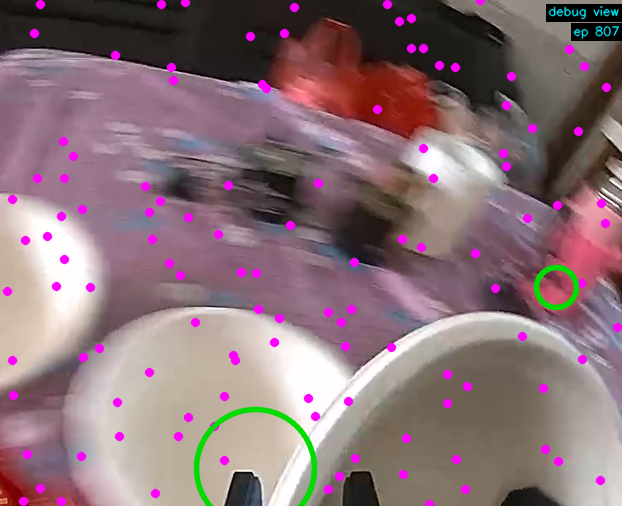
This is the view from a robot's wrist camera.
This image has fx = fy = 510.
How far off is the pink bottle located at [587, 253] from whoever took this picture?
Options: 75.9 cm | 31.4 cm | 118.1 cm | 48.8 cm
48.8 cm

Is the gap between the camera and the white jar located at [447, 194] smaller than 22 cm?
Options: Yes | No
No

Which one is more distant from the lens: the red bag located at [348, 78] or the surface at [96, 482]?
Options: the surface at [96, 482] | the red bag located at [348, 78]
the red bag located at [348, 78]

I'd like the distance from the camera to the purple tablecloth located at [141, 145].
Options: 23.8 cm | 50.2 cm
50.2 cm

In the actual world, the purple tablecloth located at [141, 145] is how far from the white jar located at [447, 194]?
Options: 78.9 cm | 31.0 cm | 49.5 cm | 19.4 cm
31.0 cm

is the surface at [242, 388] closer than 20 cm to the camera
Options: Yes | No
No

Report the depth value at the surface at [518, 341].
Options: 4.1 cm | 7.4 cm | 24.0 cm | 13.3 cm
13.3 cm

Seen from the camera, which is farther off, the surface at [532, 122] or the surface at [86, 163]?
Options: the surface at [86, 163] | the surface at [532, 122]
the surface at [532, 122]

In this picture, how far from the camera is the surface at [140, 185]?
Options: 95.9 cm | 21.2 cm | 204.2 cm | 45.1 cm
45.1 cm

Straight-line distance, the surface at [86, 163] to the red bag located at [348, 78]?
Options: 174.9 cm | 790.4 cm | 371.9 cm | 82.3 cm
82.3 cm

